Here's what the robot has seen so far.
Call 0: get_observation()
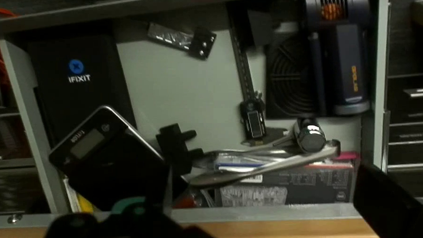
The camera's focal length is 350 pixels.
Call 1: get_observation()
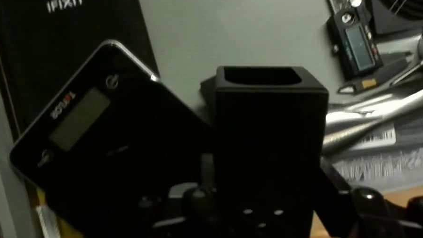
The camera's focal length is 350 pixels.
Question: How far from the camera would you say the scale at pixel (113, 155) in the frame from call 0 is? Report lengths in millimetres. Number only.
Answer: 537

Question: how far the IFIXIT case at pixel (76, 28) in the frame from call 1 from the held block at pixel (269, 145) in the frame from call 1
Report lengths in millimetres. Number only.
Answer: 242

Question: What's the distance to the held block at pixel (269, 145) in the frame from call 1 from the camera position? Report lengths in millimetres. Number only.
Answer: 142

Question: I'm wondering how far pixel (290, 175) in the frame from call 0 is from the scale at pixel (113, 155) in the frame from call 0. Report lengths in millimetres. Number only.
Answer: 274

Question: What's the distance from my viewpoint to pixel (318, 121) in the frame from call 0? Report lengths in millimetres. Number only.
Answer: 521

